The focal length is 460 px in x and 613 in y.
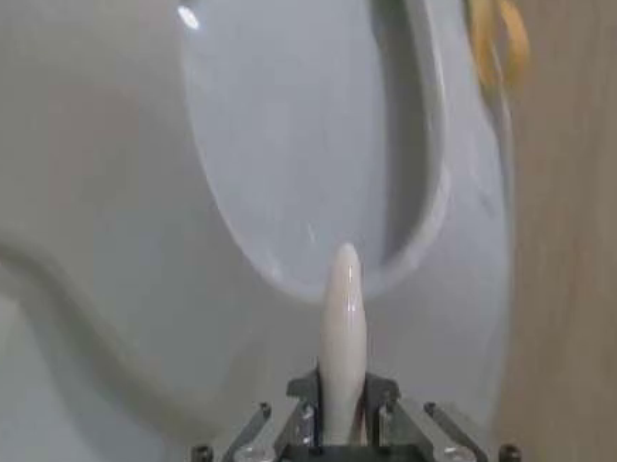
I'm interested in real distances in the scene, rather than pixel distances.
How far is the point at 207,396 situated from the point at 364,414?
0.373ft

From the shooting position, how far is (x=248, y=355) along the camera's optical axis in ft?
0.84

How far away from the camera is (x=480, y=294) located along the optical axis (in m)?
0.32

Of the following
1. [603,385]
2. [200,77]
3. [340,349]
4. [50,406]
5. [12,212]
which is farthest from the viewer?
[603,385]

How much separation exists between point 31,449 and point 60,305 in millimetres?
55

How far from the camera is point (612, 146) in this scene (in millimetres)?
635

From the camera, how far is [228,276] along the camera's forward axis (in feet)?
0.80

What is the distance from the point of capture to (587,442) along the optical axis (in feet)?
1.73

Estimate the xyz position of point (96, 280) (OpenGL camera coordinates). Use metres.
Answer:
(-0.100, -0.018, -0.219)

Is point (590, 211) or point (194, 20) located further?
point (590, 211)

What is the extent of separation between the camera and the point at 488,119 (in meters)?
0.37

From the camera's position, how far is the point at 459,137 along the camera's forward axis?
337 millimetres

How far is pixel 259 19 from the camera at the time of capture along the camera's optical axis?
0.33 metres

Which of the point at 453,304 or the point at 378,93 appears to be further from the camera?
the point at 378,93

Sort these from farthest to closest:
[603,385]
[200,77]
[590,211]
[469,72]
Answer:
[590,211] > [603,385] > [469,72] > [200,77]

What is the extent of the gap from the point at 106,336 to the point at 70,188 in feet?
0.20

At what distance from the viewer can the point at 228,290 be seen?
0.802 ft

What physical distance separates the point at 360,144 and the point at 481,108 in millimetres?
103

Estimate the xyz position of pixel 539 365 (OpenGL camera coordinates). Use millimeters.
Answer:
(315, -138, -607)

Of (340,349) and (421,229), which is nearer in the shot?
(340,349)

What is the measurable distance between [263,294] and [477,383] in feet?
0.55

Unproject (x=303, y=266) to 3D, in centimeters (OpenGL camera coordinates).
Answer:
(-0.4, -1.9, -31.7)

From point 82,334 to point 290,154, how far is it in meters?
0.16
